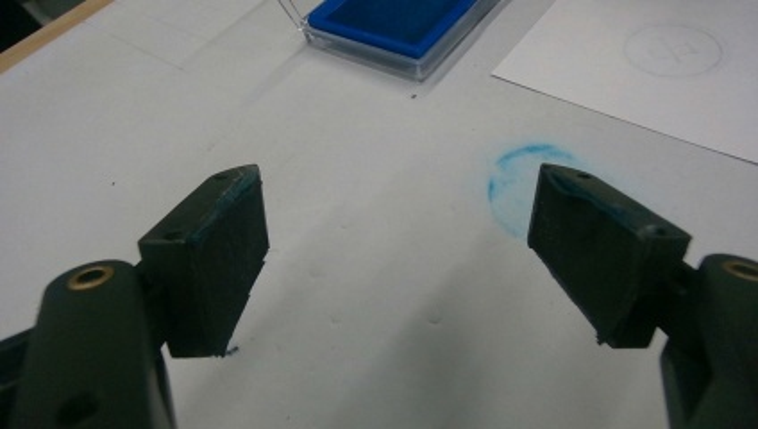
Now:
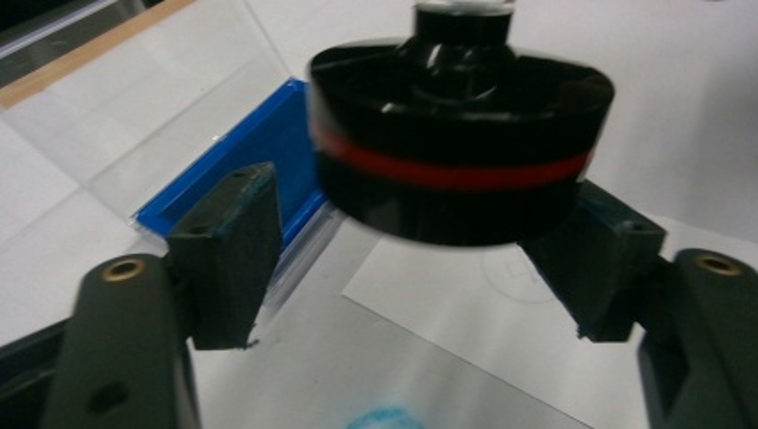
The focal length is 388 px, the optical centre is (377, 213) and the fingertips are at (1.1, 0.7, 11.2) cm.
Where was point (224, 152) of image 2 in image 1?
out of view
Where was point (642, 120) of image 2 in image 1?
out of view
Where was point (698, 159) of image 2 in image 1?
out of view
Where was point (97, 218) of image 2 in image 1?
[274, 25]
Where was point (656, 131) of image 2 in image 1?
out of view
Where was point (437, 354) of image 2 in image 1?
[583, 113]
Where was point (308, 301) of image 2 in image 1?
[459, 81]
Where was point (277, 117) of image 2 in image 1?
out of view
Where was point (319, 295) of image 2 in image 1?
[469, 77]
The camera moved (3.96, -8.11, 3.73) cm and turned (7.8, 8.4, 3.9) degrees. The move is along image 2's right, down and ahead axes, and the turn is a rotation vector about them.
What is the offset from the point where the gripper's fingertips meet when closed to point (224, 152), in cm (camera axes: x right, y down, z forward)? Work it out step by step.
Same point in image 1: out of view, so can't triangulate
Depth ≈ 22.0 cm
Right of the camera = (x − centre x) × depth / focal length = (224 − 377) × 22.0 / 388 = -8.7 cm
Down from the camera = (y − centre y) × depth / focal length = (152 − 213) × 22.0 / 388 = -3.5 cm
From the fingertips = (right, down, depth) − fingertips = (-8.7, -3.5, 22.0) − (1.1, 0.7, 11.2) = (-9.8, -4.2, 10.8) cm
Would closing now pinch that exact spot? no
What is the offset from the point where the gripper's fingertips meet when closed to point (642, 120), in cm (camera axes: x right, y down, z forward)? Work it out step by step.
Same point in image 1: out of view, so can't triangulate
Depth ≈ 22.3 cm
Right of the camera ≈ 15.4 cm
Down from the camera ≈ -5.4 cm
From the fingertips = (right, down, depth) − fingertips = (15.4, -5.4, 22.3) − (1.1, 0.7, 11.2) = (14.3, -6.1, 11.1) cm
Would closing now pinch that exact spot? no
